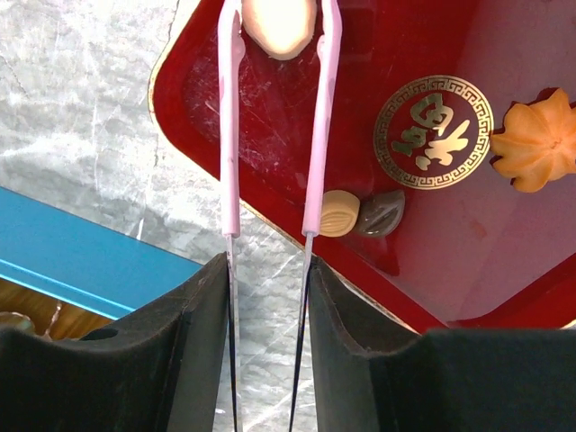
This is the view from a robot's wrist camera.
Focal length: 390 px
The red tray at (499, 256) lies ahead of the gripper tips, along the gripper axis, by 36 mm.
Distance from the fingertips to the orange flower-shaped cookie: 130 mm.
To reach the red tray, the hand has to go right.
